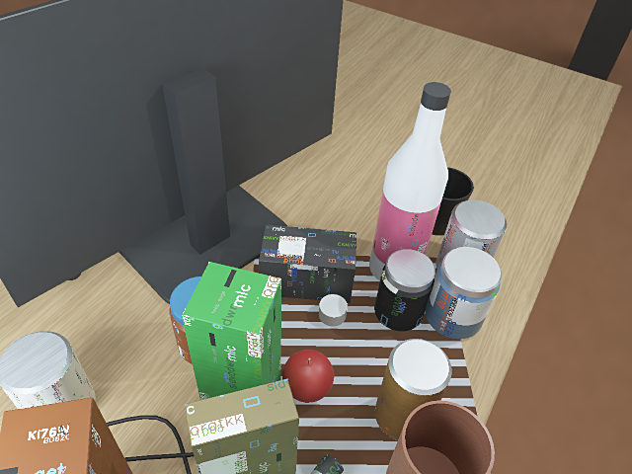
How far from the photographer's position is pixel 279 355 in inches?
25.05

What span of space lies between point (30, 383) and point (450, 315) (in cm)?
48.4

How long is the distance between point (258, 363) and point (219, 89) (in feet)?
1.147

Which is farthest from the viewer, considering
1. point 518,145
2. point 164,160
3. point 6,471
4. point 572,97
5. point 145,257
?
point 572,97

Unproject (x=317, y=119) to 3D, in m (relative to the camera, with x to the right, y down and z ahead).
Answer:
(0.002, -0.184, 0.872)

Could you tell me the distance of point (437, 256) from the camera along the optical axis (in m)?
0.821

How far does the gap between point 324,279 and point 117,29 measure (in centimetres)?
38.6

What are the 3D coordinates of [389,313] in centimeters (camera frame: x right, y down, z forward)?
(9.6, 9.9, 72.3)

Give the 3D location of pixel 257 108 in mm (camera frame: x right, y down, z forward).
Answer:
(-80, -176, 759)

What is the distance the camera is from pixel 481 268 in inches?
27.22

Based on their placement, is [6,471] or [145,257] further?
[145,257]

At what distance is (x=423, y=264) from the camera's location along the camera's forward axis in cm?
69.9

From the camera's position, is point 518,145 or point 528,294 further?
point 518,145

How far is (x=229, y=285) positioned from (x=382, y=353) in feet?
0.915

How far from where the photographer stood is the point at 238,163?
0.797 metres

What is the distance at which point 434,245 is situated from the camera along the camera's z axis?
860mm

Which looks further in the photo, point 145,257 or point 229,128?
point 145,257

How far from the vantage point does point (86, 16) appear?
521mm

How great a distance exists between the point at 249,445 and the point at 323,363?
0.591 feet

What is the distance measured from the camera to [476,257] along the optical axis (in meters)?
0.703

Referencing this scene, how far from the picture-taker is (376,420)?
25.79 inches

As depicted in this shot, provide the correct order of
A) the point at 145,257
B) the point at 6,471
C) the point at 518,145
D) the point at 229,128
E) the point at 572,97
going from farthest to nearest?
the point at 572,97 → the point at 518,145 → the point at 145,257 → the point at 229,128 → the point at 6,471

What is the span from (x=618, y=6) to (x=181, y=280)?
193.9 centimetres
